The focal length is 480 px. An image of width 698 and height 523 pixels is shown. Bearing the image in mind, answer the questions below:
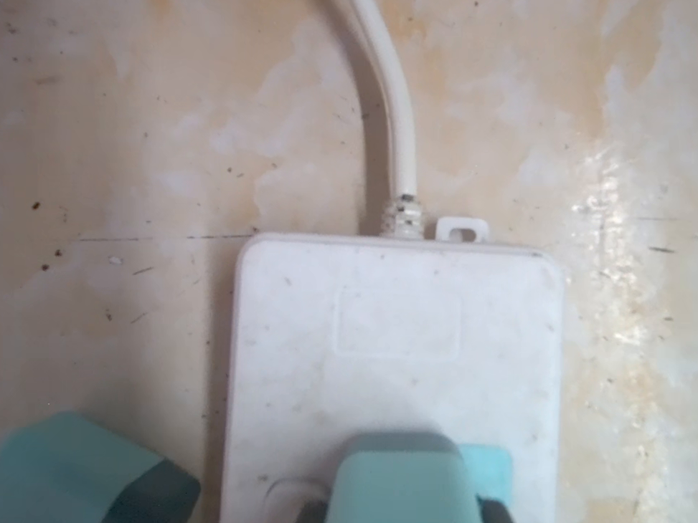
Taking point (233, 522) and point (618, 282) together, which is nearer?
point (233, 522)

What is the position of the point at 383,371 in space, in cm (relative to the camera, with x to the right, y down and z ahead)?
(0.8, 2.2, 10.5)

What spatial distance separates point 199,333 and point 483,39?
0.386ft

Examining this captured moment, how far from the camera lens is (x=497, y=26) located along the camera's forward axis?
0.142 m

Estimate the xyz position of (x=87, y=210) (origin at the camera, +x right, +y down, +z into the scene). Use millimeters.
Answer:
(-76, -14, 153)

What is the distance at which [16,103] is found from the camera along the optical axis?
0.511 feet

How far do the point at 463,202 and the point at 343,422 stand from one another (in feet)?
0.229

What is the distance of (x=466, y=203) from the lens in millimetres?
141

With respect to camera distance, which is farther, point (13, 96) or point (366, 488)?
point (13, 96)

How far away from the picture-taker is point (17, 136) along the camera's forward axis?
15.6 centimetres

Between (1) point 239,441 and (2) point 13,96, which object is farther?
(2) point 13,96

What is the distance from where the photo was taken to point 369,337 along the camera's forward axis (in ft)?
0.346

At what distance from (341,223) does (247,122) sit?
4.0 cm

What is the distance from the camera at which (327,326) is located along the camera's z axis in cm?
10.6

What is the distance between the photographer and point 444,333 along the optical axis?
10.4 centimetres

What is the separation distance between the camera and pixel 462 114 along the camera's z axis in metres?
0.142
